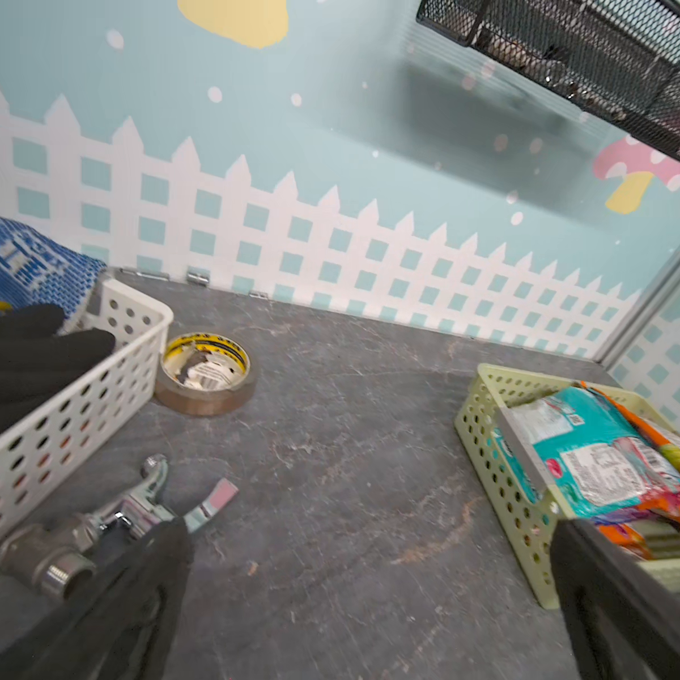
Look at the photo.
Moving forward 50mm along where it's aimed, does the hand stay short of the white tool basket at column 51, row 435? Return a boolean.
True
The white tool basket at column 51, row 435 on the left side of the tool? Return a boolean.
True
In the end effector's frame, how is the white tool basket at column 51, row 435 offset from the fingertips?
Left 185mm, down 66mm and forward 112mm
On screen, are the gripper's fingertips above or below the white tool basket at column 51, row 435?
Below
